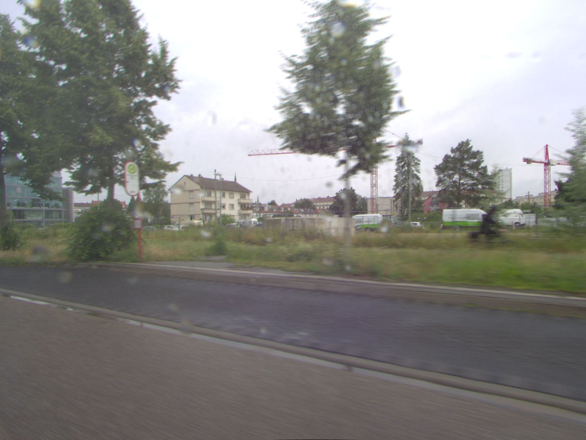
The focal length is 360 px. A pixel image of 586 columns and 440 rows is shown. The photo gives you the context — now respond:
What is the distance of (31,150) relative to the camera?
22.1m

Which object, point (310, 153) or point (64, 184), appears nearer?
point (310, 153)

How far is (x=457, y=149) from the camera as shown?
71538mm

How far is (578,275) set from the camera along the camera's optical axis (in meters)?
6.90

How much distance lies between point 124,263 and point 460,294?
10.8 m

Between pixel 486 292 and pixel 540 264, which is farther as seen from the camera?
pixel 540 264

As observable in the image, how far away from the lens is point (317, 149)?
8547 mm

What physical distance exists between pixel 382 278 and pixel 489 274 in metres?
2.26

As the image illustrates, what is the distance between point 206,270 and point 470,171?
70842 millimetres

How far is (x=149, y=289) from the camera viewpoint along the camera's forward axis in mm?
8481

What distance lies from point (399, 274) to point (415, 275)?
0.38 m

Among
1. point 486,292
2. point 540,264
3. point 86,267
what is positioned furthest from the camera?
point 86,267

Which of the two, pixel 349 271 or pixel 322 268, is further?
pixel 322 268

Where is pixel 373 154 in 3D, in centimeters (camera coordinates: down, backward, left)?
(-145, -819, -186)

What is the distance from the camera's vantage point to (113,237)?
1379 centimetres

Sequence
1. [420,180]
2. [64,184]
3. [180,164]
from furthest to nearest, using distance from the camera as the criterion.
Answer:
[420,180], [64,184], [180,164]

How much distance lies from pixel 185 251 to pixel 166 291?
282 inches

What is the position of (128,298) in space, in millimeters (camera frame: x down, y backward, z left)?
(1589, -7754, 3459)

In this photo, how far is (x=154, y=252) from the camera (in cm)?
1417

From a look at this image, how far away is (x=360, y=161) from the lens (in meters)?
8.80

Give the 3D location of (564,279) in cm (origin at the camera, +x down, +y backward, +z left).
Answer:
(115, -689, -545)

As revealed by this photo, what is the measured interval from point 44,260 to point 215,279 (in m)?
9.00

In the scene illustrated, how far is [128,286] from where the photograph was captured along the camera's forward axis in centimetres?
903
